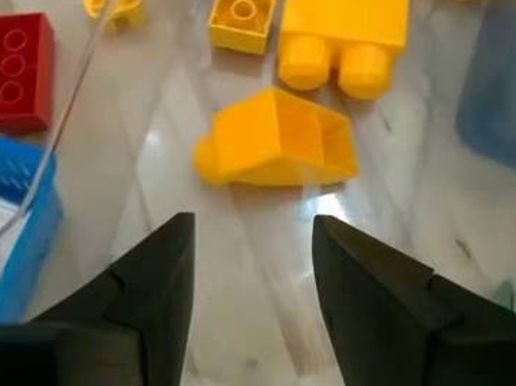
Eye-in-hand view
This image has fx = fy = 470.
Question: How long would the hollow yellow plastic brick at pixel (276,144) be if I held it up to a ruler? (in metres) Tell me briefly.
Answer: It's 0.072 metres long.

